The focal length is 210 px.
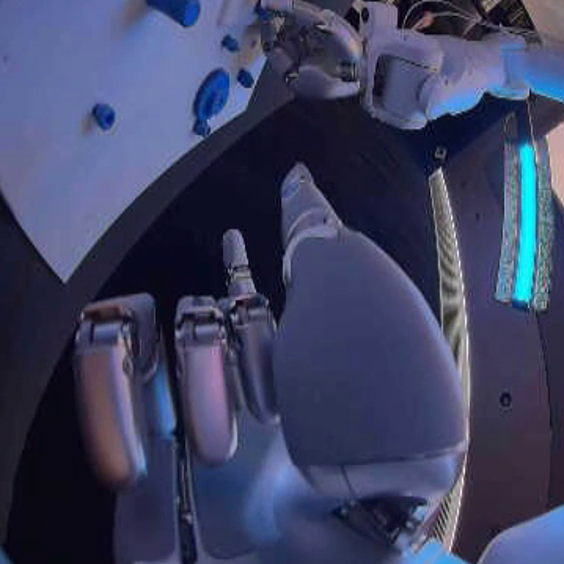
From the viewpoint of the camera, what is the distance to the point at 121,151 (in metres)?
0.16

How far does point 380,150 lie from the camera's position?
1590mm

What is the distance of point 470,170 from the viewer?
1.58 meters

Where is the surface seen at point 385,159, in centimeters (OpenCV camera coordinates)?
(89.8, -85.8, 159.1)

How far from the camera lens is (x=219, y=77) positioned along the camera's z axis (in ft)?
0.71

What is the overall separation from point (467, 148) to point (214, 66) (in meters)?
2.89

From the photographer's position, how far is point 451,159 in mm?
1902

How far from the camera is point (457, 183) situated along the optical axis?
5.596 feet

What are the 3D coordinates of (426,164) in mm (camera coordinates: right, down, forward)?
(1825, -1200, 2140)

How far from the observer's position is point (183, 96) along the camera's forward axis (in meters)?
0.20

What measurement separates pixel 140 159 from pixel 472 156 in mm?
2849

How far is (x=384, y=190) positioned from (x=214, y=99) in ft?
4.88

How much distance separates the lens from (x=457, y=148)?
70.63 inches

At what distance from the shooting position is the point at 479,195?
1393mm

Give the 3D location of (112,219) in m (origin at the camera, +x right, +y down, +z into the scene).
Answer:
(-0.208, -0.060, 0.207)

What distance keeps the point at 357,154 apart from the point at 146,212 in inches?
56.53
